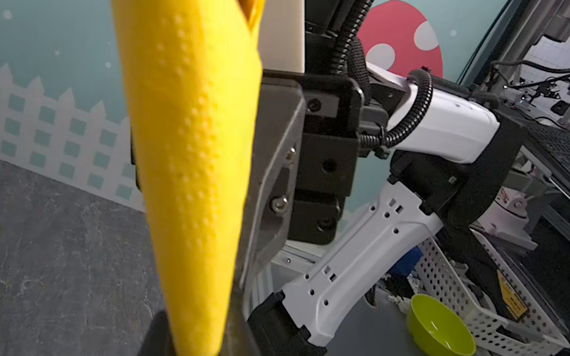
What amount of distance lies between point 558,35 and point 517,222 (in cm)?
76.5

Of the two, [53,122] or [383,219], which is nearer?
[383,219]

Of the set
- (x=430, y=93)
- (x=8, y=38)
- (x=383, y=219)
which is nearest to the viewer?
(x=430, y=93)

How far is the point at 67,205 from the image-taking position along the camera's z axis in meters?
0.672

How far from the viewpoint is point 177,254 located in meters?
0.067

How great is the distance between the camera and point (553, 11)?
686 mm

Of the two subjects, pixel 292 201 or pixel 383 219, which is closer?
pixel 292 201

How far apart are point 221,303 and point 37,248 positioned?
2.076 feet

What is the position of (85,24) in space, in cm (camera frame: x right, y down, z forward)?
(-33.6, -23.9, 61.5)

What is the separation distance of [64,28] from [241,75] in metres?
0.696

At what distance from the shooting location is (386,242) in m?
0.513

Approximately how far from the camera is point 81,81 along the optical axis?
66.3 cm

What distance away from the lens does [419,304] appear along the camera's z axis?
876 millimetres

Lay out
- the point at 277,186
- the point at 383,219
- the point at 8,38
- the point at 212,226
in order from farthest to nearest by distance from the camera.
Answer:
the point at 8,38 → the point at 383,219 → the point at 277,186 → the point at 212,226

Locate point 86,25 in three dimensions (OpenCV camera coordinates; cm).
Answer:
(-33.5, -23.8, 61.5)

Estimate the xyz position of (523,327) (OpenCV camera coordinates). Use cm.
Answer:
(41.0, 23.8, 91.0)

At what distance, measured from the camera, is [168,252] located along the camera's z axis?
6.7cm

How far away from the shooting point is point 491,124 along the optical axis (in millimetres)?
443

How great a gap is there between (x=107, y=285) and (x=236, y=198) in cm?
60.9

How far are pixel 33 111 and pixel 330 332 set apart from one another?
1.956 feet

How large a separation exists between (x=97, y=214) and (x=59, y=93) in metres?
0.217

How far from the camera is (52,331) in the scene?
0.514 meters

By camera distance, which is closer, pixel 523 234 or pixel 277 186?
pixel 277 186
